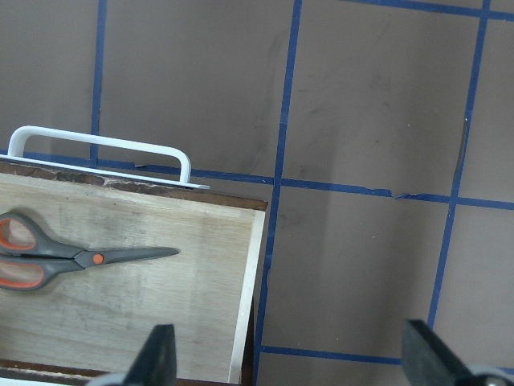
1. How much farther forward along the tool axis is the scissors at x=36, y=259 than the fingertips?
The scissors at x=36, y=259: 19.8 centimetres.
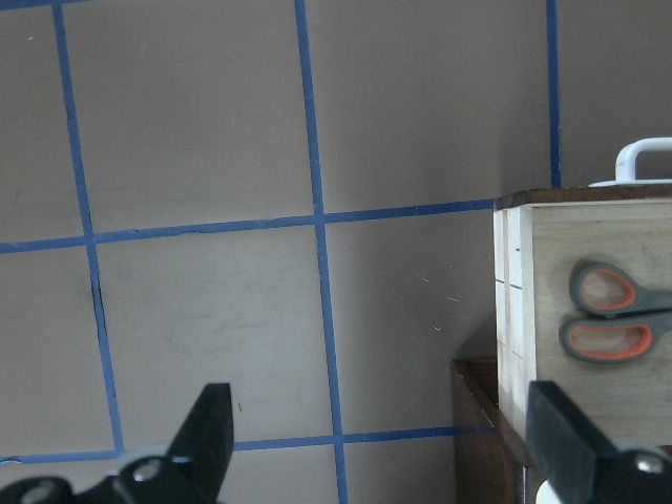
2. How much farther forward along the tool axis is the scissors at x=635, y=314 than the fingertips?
The scissors at x=635, y=314: 20.2 centimetres.
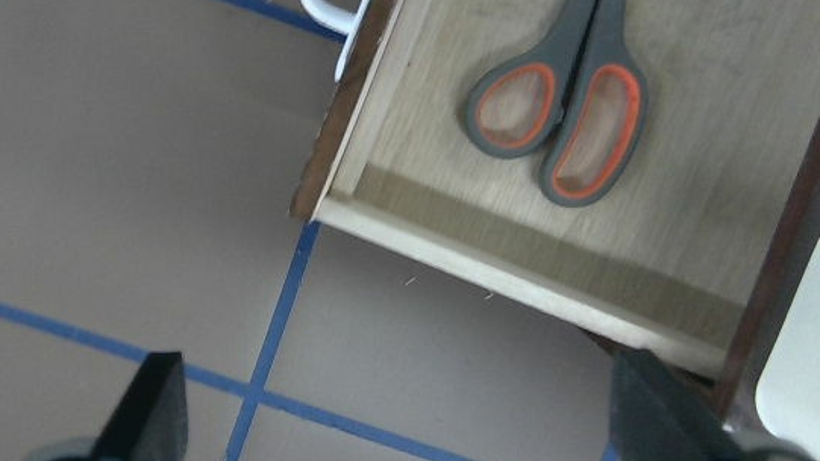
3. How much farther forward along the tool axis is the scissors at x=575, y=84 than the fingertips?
The scissors at x=575, y=84: 18.7 centimetres.
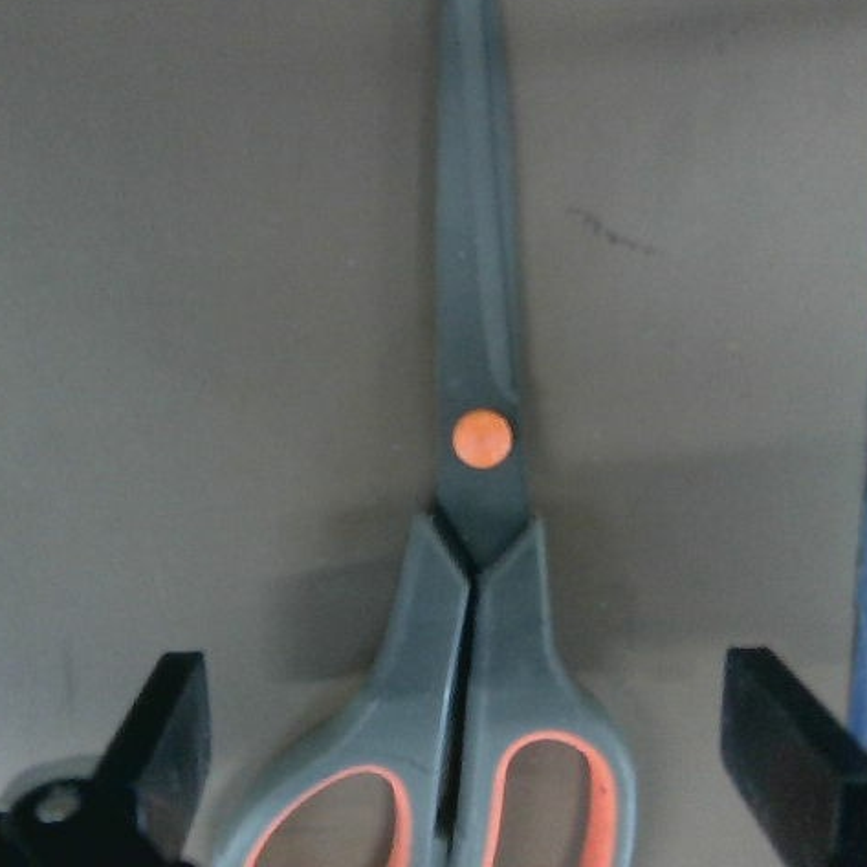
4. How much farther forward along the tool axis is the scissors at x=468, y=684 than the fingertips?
The scissors at x=468, y=684: 0.6 centimetres.
